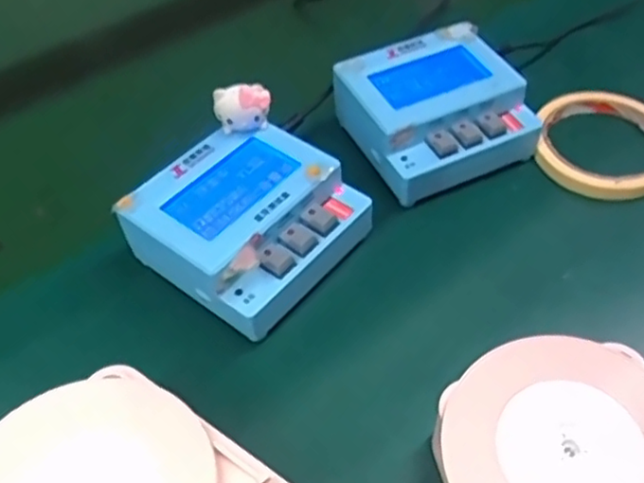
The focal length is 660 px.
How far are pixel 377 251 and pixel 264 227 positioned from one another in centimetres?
7.5

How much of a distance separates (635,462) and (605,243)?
0.553 ft

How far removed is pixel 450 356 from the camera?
0.35m

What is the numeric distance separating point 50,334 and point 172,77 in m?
0.33

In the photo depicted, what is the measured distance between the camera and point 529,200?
15.90 inches

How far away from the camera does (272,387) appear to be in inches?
13.46

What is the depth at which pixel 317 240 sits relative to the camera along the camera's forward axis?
356 millimetres

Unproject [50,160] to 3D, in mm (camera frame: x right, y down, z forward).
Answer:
(-254, -76, 644)

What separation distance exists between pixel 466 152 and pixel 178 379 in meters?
0.21

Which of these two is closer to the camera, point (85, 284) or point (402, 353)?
point (402, 353)

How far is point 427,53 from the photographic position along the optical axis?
439 mm

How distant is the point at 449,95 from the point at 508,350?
0.595 feet

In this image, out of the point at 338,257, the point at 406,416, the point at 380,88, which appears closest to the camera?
the point at 406,416

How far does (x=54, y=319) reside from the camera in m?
0.37

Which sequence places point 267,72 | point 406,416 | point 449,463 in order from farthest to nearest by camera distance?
1. point 267,72
2. point 406,416
3. point 449,463

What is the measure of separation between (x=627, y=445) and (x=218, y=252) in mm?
205

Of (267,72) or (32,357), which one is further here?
(267,72)

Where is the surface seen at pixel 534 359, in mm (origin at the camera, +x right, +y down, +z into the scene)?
(93, 51, 279)

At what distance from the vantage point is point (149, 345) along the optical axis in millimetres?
354

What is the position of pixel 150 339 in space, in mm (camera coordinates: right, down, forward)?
(-91, 52, 356)

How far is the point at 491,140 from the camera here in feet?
1.30

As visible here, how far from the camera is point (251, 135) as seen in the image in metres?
0.39
